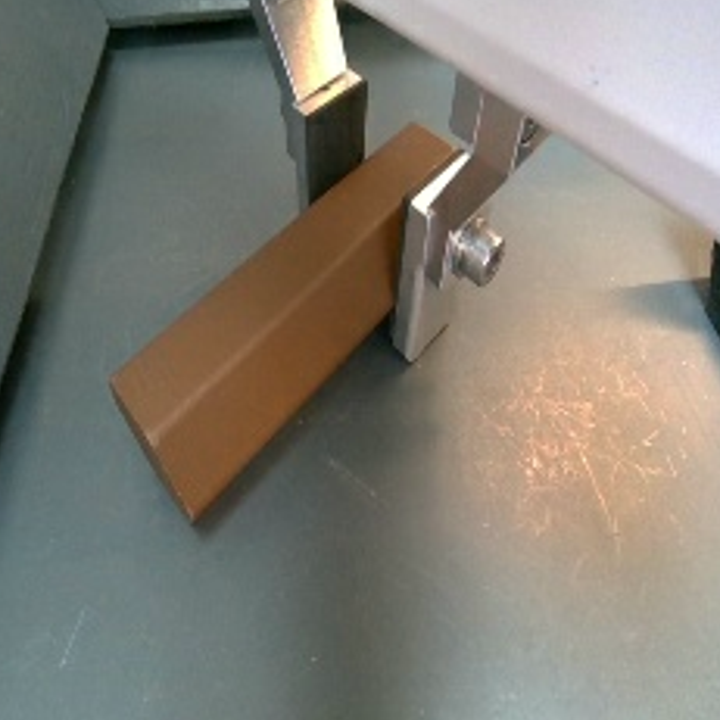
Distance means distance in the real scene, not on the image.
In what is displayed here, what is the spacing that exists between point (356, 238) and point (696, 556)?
0.100 m

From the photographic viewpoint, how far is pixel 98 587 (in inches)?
4.22

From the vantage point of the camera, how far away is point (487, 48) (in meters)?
0.069

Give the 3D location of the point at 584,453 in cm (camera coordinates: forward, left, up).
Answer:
(12.8, -5.8, -1.8)

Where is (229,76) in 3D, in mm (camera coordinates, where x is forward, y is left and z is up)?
(212, 57, 93)

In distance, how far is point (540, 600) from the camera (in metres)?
0.110

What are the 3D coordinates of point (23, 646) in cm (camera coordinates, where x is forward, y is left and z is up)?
(10.1, 7.3, -4.7)

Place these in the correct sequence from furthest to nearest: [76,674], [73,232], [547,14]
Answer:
1. [73,232]
2. [76,674]
3. [547,14]

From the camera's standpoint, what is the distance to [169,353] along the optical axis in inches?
4.32

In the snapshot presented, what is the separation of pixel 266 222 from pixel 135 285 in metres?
0.046

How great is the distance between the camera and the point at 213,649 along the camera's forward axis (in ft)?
0.335

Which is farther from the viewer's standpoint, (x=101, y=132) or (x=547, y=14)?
(x=101, y=132)

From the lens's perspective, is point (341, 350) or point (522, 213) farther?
point (522, 213)

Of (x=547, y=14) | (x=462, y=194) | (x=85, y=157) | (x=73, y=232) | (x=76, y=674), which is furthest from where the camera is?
(x=85, y=157)

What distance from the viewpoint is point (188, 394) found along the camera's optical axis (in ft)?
0.342

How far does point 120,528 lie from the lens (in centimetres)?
11.4

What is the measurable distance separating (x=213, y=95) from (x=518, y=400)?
0.515ft

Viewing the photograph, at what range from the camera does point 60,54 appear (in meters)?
0.183

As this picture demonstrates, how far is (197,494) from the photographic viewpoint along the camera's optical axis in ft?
0.371

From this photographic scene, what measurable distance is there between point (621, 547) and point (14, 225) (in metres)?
0.180

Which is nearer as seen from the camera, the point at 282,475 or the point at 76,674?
the point at 76,674

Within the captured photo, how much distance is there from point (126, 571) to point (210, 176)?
112 millimetres

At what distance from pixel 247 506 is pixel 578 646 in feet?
0.256
